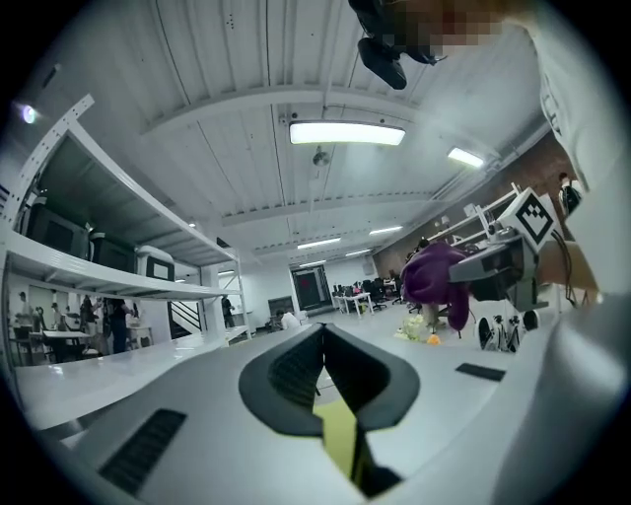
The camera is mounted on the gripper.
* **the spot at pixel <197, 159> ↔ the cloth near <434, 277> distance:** 2.19 meters
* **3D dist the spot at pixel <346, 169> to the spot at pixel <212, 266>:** 2.43 meters
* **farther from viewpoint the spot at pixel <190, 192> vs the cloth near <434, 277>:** The spot at pixel <190, 192>
